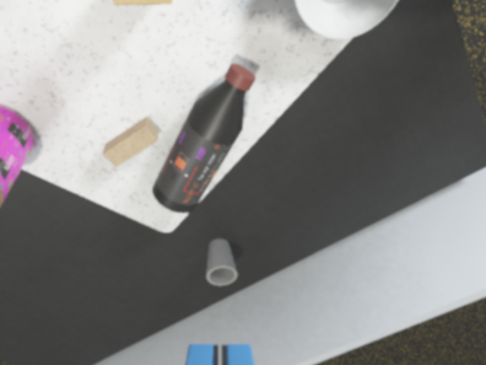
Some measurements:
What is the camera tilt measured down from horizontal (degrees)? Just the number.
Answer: 51
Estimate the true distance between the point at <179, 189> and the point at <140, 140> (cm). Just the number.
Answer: 7
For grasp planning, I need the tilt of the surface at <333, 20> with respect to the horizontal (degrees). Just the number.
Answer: 44
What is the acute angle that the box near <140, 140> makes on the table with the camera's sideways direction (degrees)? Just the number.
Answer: 30
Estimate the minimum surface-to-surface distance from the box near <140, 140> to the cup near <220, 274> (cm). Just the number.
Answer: 20
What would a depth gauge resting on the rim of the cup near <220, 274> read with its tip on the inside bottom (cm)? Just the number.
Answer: 6
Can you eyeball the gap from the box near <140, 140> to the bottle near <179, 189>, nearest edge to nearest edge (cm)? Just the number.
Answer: 2
